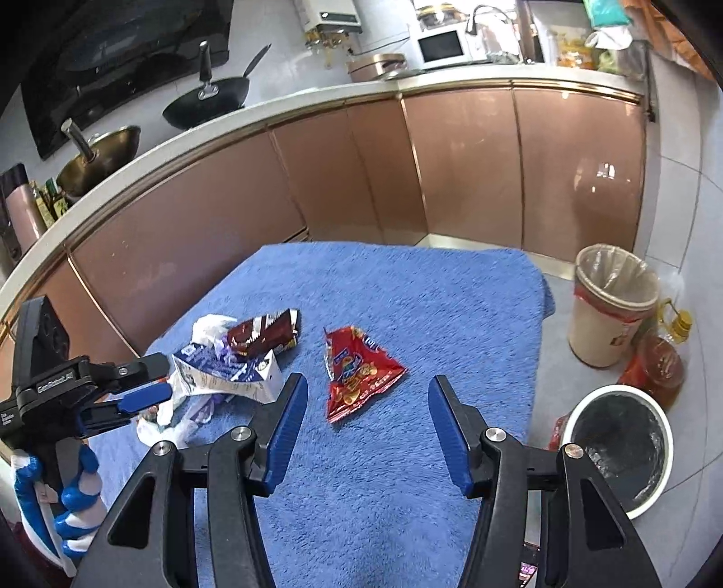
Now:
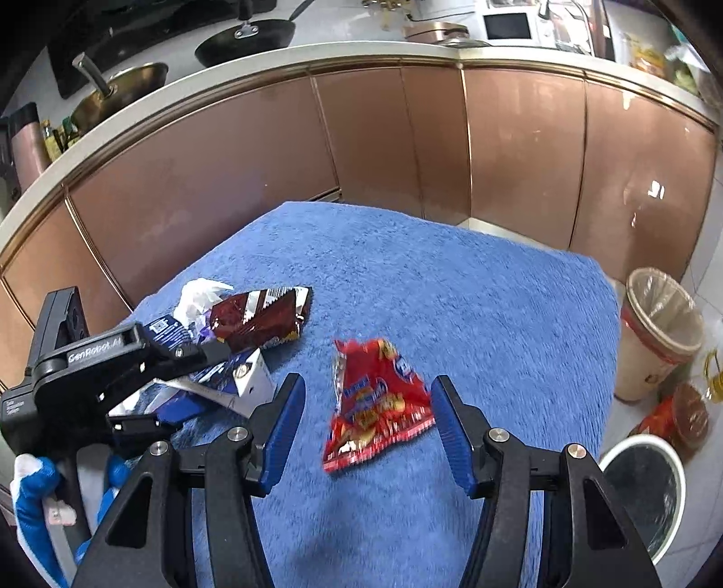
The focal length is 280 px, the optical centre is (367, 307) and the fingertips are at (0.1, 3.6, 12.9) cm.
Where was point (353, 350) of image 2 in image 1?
[335, 332]
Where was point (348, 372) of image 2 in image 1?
[334, 347]
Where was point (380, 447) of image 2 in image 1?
[364, 400]
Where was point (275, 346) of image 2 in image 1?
[280, 352]
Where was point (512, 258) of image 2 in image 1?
[448, 262]
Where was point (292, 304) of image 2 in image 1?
[288, 321]
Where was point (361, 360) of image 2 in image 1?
[341, 338]
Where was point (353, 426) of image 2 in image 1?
[344, 388]
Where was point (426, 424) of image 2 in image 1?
[394, 380]
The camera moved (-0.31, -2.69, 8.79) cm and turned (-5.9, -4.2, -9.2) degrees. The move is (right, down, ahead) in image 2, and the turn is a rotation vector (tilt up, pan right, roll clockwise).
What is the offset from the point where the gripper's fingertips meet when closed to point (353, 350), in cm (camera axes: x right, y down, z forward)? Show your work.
In image 1: (335, 332)
Lens distortion: small
Corrected for the turn = (335, 332) rotated by (5.9, 4.2, 9.2) degrees = (354, 299)
Disparity in y = 299 - 350 = -51 px
Pixels from centre = 299 - 307 = -8 px
Depth = (focal length * move down - pixels from centre * move ahead) / disparity = (280 * (-2.69) - (-8) * 8.79) / (-51) = (-753.2 - (-70.32)) / (-51) = -682.88 / (-51) = 13.4 cm
Right of the camera = (x - centre x) * depth / focal length = (353 - 367) * 13.4 / 280 = -0.7 cm
Down from the camera = (y - centre y) * depth / focal length = (350 - 307) * 13.4 / 280 = 2.1 cm
Offset = (right, down, depth) - fingertips = (-0.7, 2.1, 13.4) - (0.1, 3.6, 12.9) = (-0.8, -1.5, 0.5) cm
Between the fingers? maybe
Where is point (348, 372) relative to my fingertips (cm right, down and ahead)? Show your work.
In image 1: (334, 347)
Lens distortion: small
Corrected for the turn = (334, 347) rotated by (5.9, 4.2, 9.2) degrees = (351, 314)
Disparity in y = 314 - 372 = -58 px
Pixels from centre = 314 - 307 = 7 px
Depth = (focal length * move down - pixels from centre * move ahead) / disparity = (280 * (-2.69) - 7 * 8.79) / (-58) = (-753.2 - 61.53) / (-58) = -814.73 / (-58) = 14.0 cm
Right of the camera = (x - centre x) * depth / focal length = (348 - 367) * 14.0 / 280 = -0.9 cm
Down from the camera = (y - centre y) * depth / focal length = (372 - 307) * 14.0 / 280 = 3.2 cm
Offset = (right, down, depth) - fingertips = (-0.9, 3.2, 14.0) - (0.1, 3.6, 12.9) = (-1.0, -0.4, 1.1) cm
Between the fingers? maybe
